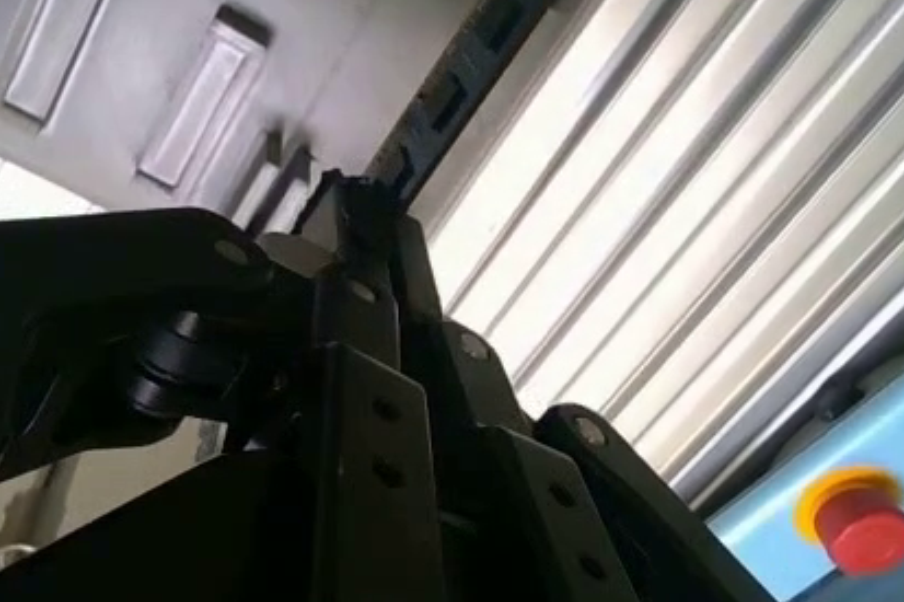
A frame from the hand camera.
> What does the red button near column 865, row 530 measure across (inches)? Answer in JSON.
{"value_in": 1.1}
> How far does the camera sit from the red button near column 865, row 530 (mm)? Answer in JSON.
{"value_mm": 288}
